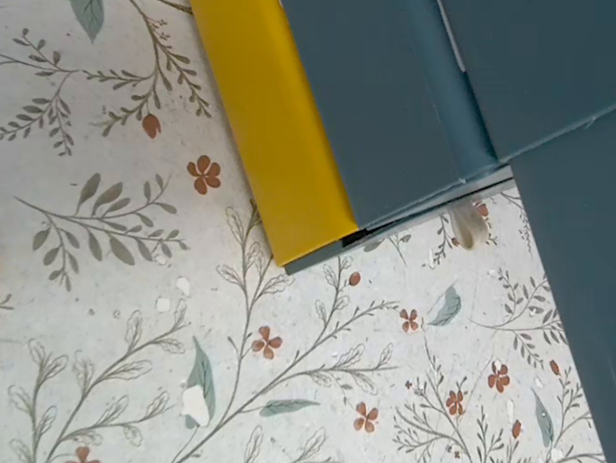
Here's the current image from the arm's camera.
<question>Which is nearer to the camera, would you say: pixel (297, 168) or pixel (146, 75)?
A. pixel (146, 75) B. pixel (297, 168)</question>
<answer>B. pixel (297, 168)</answer>
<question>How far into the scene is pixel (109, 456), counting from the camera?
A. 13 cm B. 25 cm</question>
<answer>B. 25 cm</answer>
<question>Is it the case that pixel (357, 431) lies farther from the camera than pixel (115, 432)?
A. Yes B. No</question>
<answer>A. Yes</answer>
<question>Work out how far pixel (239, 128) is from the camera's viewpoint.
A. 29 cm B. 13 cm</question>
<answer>A. 29 cm</answer>
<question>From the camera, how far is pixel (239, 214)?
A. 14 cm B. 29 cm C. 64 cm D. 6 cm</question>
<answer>B. 29 cm</answer>
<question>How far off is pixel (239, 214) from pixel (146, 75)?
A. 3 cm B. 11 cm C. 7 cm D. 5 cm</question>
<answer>C. 7 cm</answer>
